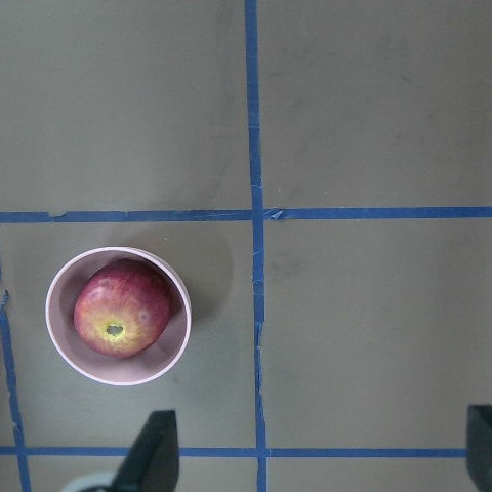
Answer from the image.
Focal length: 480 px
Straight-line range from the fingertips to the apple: 25.1 cm.
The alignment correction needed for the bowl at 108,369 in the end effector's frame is 16.5 cm left and 7.2 cm down.
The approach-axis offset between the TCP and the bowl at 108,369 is 24.0 cm.
